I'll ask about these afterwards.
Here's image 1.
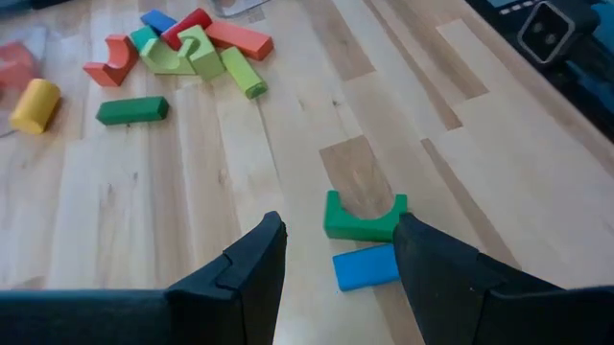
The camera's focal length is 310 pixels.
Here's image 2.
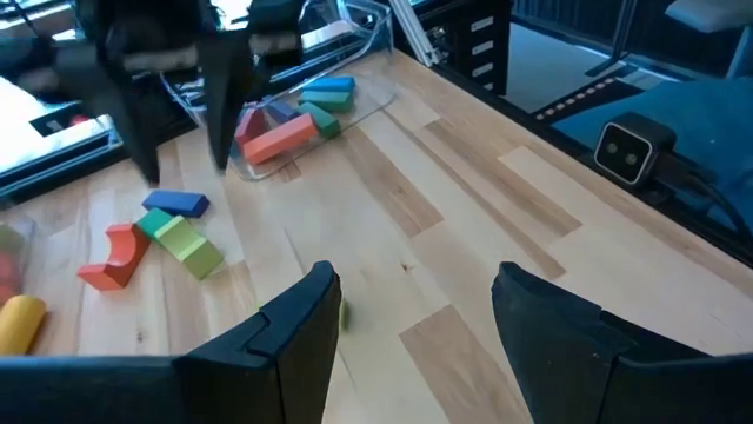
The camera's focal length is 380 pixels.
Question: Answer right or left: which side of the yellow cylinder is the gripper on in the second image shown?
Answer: right

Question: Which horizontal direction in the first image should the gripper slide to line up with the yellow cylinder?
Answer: left

